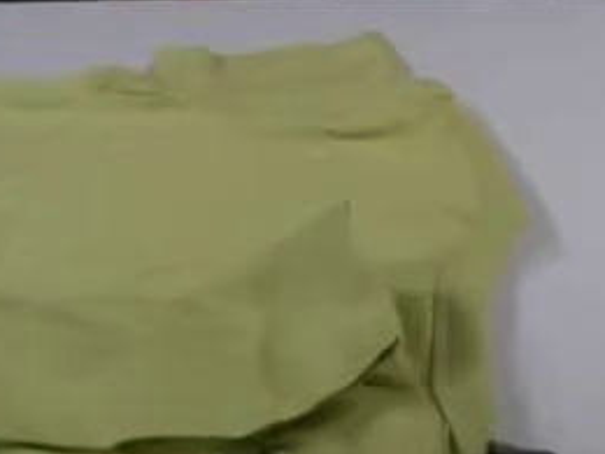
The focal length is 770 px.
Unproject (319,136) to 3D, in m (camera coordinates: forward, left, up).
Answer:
(0.413, -0.010, 0.047)

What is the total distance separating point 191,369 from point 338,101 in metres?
0.219

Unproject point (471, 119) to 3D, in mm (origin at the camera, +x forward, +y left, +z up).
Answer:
(416, -91, 57)

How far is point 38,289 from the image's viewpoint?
0.323 meters

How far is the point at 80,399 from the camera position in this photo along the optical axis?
0.268 meters

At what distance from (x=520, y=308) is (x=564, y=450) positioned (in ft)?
0.230

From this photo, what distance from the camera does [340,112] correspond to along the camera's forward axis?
43.1cm

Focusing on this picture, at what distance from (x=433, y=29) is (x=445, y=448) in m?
0.365

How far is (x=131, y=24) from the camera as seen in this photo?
579 millimetres

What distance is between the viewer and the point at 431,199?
14.03 inches

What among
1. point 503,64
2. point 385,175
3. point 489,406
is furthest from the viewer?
point 503,64

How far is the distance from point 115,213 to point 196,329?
102mm

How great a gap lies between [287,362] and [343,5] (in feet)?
1.223

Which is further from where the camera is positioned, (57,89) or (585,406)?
(57,89)

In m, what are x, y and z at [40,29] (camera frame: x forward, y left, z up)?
(0.584, 0.185, 0.139)

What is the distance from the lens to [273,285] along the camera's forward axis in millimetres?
307

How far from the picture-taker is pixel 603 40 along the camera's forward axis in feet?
1.637

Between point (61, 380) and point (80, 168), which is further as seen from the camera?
point (80, 168)

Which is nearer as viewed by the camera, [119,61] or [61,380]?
[61,380]

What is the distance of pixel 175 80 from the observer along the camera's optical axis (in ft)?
1.585

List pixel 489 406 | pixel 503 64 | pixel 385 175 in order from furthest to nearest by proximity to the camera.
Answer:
1. pixel 503 64
2. pixel 385 175
3. pixel 489 406

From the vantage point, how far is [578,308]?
11.37 inches

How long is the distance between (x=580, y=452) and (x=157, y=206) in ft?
0.735
